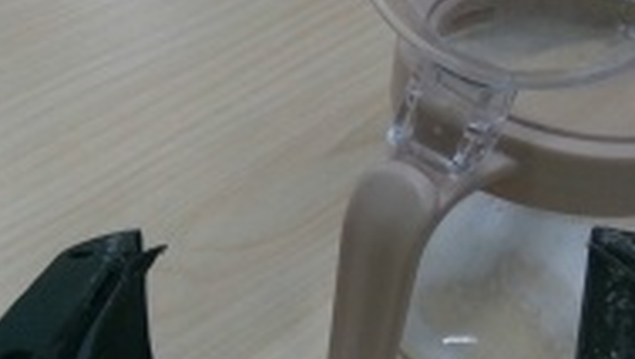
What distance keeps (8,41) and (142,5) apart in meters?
0.066

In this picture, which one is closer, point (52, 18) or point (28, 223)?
point (28, 223)

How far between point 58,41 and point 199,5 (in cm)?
7.1

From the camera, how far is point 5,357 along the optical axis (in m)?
0.066

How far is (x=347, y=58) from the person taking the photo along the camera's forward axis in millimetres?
333

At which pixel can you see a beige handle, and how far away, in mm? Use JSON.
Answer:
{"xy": [371, 276], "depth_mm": 144}

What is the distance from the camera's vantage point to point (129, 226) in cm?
25.1

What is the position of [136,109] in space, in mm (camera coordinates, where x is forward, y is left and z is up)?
(302, 75, 29)

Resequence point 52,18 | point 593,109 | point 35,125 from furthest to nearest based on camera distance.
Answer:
point 52,18, point 35,125, point 593,109

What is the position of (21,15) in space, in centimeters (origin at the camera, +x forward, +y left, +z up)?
(35.7, 14.4, 7.9)

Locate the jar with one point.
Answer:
(535, 260)

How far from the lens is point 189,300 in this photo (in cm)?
22.8

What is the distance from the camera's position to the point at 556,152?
13.9cm

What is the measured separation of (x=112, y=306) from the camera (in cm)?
7.9

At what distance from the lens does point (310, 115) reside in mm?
300

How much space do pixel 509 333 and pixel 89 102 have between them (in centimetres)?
19.3

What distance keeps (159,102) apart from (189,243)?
0.084 metres

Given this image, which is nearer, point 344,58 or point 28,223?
point 28,223

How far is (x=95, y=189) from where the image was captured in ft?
0.871
